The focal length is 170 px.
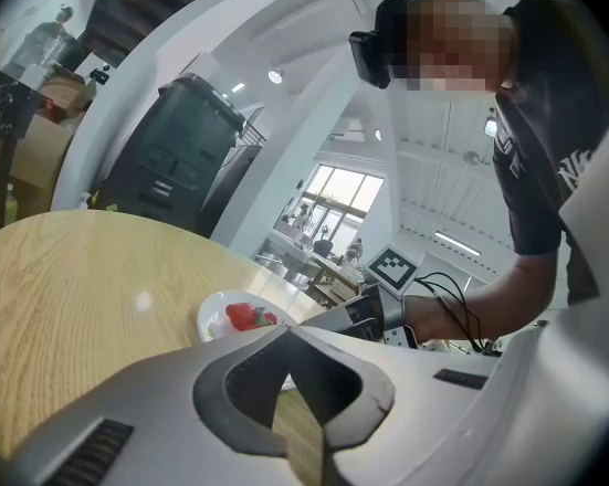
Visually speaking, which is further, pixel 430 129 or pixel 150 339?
pixel 430 129

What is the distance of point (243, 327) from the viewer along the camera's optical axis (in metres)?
0.194

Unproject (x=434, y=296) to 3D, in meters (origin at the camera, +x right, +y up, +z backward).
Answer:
(0.169, -0.069, -0.183)

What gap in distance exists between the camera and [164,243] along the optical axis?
24.0 centimetres

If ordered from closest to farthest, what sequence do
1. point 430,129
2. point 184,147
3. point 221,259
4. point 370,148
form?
1. point 221,259
2. point 184,147
3. point 430,129
4. point 370,148

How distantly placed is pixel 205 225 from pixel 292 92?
246.62 inches

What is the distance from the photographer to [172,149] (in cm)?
63.0

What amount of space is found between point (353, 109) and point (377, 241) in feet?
14.158

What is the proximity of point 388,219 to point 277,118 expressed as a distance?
5540mm

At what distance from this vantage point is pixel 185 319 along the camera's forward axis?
14.1cm

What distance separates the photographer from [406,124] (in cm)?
177.1

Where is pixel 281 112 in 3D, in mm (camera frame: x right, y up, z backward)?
(-814, 5032, -5350)

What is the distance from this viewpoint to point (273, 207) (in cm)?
88.6

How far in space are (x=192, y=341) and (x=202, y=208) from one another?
1.331 meters

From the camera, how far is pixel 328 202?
607.5 centimetres

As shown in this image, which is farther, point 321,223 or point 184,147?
point 321,223

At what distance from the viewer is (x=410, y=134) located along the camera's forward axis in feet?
6.183

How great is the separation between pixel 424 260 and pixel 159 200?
6202 millimetres

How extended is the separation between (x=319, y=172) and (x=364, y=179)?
1.819 metres

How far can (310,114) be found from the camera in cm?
77.1

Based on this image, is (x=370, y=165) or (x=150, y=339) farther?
(x=370, y=165)

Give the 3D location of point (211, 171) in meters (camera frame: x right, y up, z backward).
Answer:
(-0.555, 0.432, -0.868)

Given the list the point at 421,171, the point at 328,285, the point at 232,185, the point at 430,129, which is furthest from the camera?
the point at 421,171
